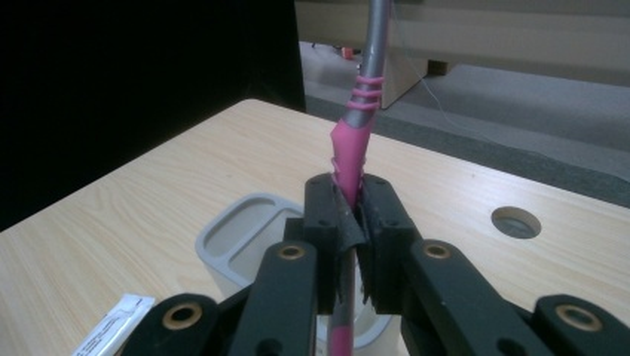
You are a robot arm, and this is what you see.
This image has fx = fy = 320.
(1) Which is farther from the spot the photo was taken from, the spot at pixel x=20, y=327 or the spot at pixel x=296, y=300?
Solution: the spot at pixel x=20, y=327
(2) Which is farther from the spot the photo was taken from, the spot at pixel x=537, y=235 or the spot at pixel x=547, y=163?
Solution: the spot at pixel x=547, y=163
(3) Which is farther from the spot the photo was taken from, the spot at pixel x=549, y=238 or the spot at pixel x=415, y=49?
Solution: the spot at pixel x=415, y=49
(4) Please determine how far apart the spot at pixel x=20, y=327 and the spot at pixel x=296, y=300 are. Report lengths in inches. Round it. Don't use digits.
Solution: seventeen inches
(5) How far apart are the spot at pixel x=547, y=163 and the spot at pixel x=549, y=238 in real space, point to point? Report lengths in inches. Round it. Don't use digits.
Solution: forty-nine inches
